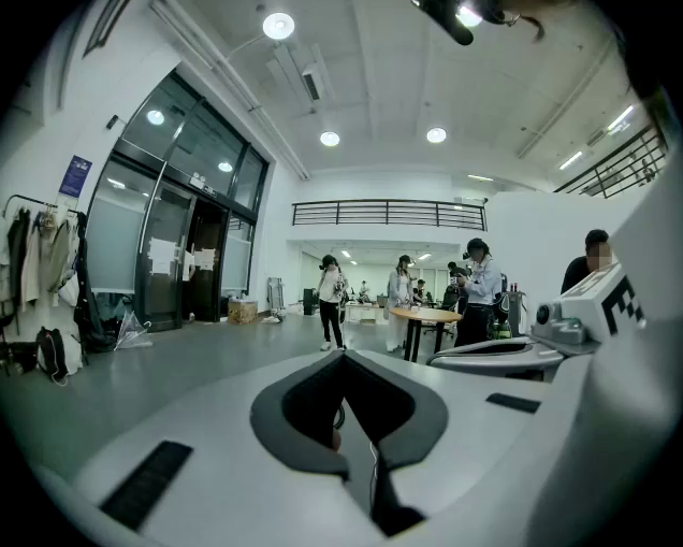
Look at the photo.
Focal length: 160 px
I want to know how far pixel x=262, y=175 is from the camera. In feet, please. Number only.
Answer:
13.4
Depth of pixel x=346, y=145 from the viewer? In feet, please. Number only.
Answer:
14.2
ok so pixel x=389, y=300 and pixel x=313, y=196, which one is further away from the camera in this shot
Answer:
pixel x=313, y=196
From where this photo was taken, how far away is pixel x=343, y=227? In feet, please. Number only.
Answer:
15.5
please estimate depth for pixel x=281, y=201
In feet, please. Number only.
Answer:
15.3
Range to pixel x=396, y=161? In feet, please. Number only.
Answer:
14.9
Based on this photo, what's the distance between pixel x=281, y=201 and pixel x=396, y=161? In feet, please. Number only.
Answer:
12.9
